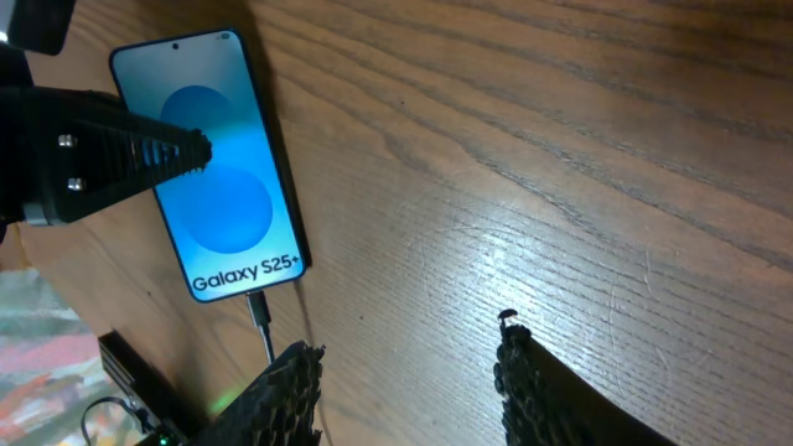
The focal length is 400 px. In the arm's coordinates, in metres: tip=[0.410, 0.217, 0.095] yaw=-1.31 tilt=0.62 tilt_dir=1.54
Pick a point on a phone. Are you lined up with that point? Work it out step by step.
Phone: at (182, 78)
Where the gripper would land if lowered straight down: (527, 251)
Offset right in the image ≈ -0.182 m
Offset up in the image ≈ 0.077 m
Image right, in the arm's axes = (cos(yaw), sin(yaw)) = (cos(-1.31), sin(-1.31)) = (0.258, -0.966)
Image up, in the arm's axes = (-sin(yaw), cos(yaw)) = (0.966, 0.258)
Move = offset right · image right + offset up · image up = -0.182 · (0.258, -0.966) + 0.077 · (0.966, 0.258) = (0.027, 0.196) m
Goal = tip + move = (0.410, 0.217) + (0.027, 0.196) = (0.437, 0.413) m
Distance to move = √(0.027² + 0.196²) = 0.198 m
Lined up (within 0.02 m)? 0.198 ≥ 0.02, so no
